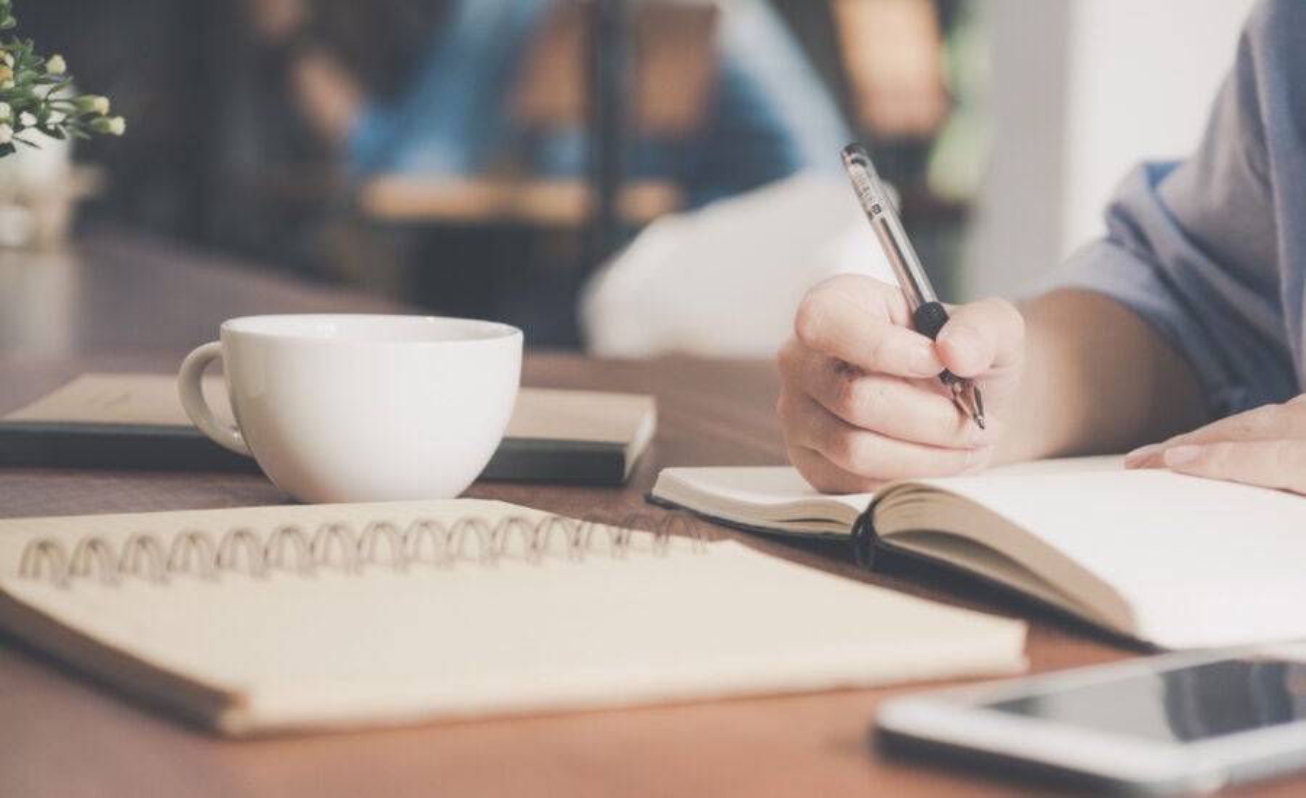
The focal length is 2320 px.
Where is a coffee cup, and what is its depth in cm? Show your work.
Pixel: (360, 401)
Opposite edges: (180, 395), (514, 404)
Size in pixels = √((514 - 180)² + (404 - 395)²) = 334 px
Actual size ≈ 10.5 cm
Depth = focal length · actual size / size in pixels = 2320 · 10.5 / 334 = 72.9 cm
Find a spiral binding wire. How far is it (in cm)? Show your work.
Pixel: (350, 547)
Opposite edges: (19, 565), (698, 530)
Size in pixels = √((698 - 19)² + (565 - 530)²) = 680 px
Actual size ≈ 19.0 cm
Depth = focal length · actual size / size in pixels = 2320 · 19.0 / 680 = 64.8 cm
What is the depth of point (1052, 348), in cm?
94.4
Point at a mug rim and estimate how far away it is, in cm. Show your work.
Pixel: (409, 319)
Opposite edges: (221, 325), (523, 334)
Size in pixels = √((523 - 221)² + (334 - 325)²) = 302 px
Actual size ≈ 10.1 cm
Depth = focal length · actual size / size in pixels = 2320 · 10.1 / 302 = 77.6 cm
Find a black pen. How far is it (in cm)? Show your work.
Pixel: (907, 272)
Opposite edges: (849, 144), (983, 428)
Size in pixels = √((983 - 849)² + (428 - 144)²) = 314 px
Actual size ≈ 10.8 cm
Depth = focal length · actual size / size in pixels = 2320 · 10.8 / 314 = 79.8 cm
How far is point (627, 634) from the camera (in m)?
0.586
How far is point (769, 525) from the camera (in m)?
0.733
